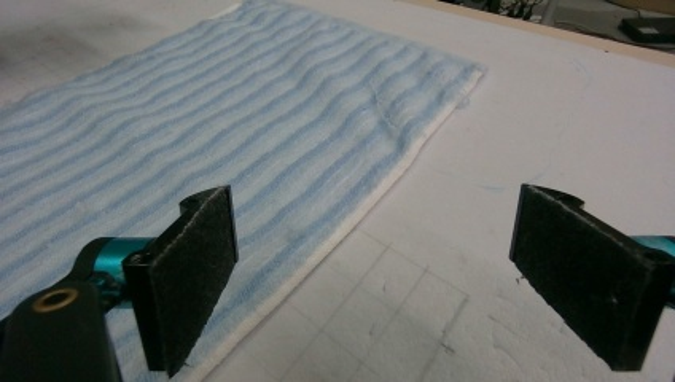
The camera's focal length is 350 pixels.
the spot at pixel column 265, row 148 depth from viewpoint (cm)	21
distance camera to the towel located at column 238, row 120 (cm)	23
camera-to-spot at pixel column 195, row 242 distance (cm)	8
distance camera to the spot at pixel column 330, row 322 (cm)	14
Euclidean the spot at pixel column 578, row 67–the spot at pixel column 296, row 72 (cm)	22
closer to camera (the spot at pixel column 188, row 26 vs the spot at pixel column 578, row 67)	spot at pixel column 578, row 67
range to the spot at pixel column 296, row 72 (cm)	27
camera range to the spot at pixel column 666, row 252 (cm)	6
